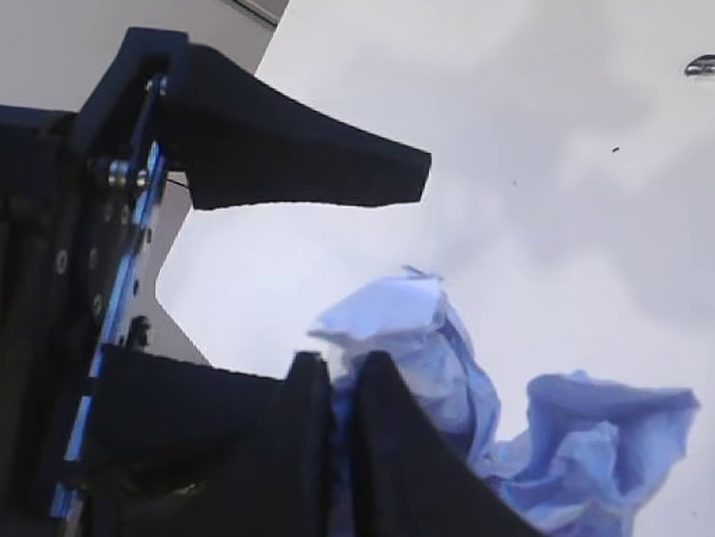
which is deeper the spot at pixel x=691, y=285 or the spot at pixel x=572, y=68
The spot at pixel x=572, y=68.
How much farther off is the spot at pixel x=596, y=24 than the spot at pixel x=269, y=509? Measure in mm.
369 mm.
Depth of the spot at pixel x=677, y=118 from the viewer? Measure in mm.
386 mm.
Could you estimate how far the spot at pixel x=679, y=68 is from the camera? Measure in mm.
393 mm.
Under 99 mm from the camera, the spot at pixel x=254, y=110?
No.
